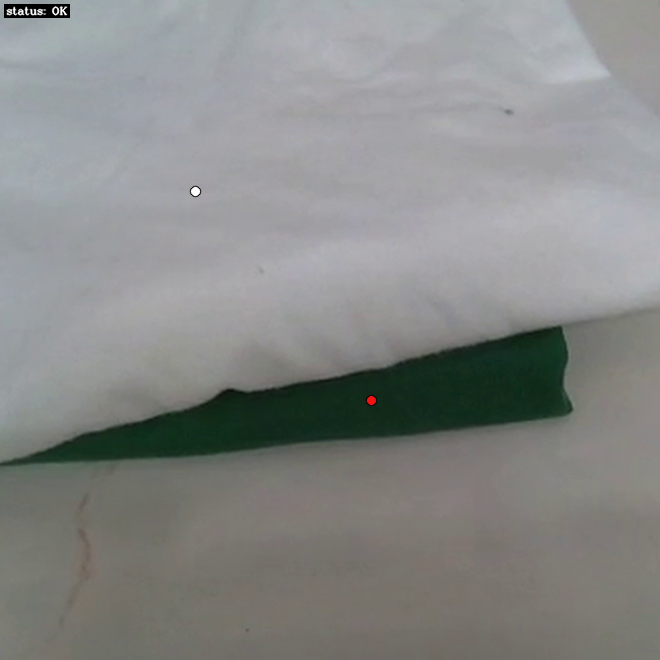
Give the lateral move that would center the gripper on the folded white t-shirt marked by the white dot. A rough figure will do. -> 0.04 meters to the left.
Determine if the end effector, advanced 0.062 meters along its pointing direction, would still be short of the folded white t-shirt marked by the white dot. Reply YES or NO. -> YES.
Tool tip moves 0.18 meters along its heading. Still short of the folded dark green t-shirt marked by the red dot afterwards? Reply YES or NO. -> NO.
